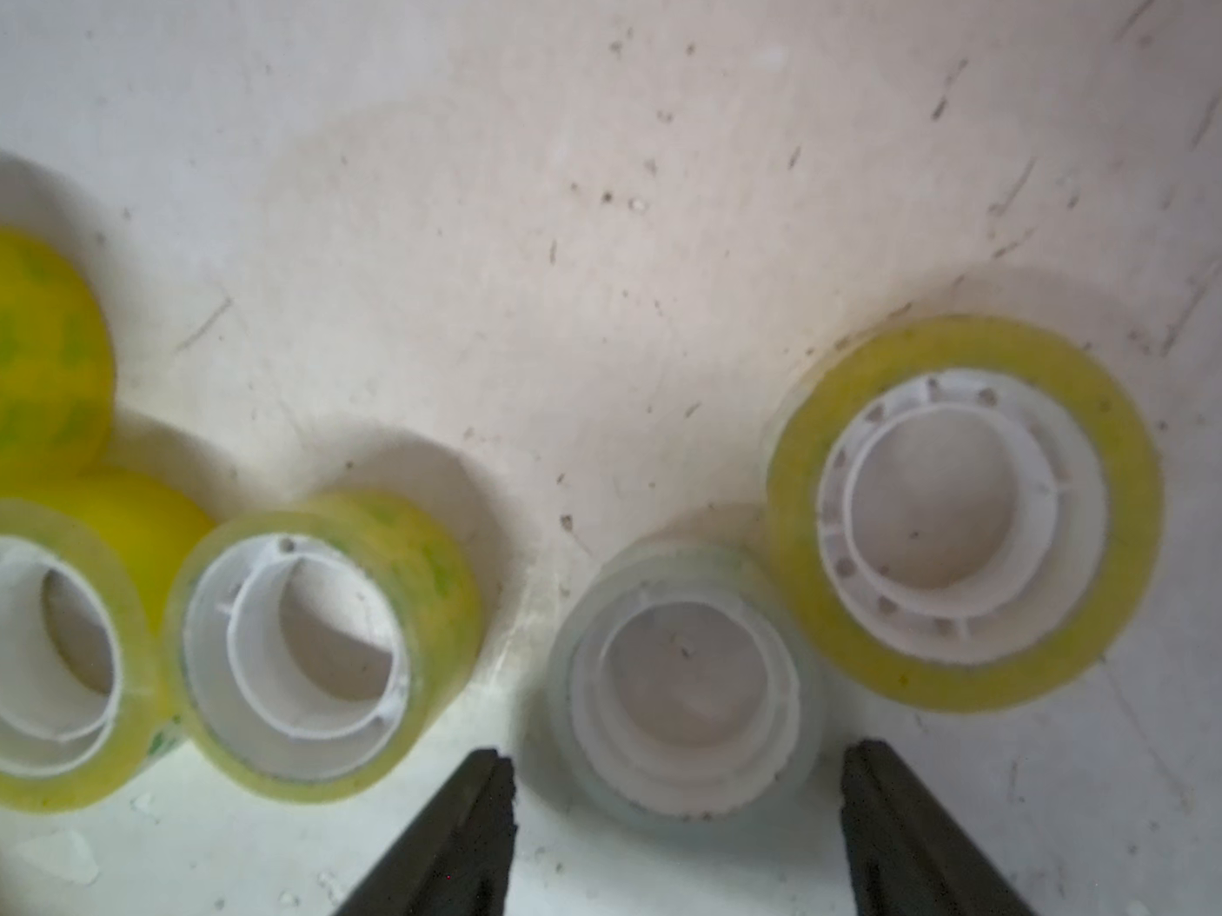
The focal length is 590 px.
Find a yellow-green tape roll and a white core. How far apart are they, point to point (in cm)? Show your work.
Yellow-green tape roll: at (321, 653), depth ≈ 10.1 cm
White core: at (14, 631), depth ≈ 10.0 cm
Gap in the image plane ≈ 5.3 cm
Depth gap = 10.1 − 10.0 = 0.1 cm
Distance = √(gap in the image plane² + depth gap²) = √(5.3² + 0.1²) = 5.3 cm
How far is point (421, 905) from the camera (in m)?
0.06
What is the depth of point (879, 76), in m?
0.09
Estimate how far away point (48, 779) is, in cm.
9.3
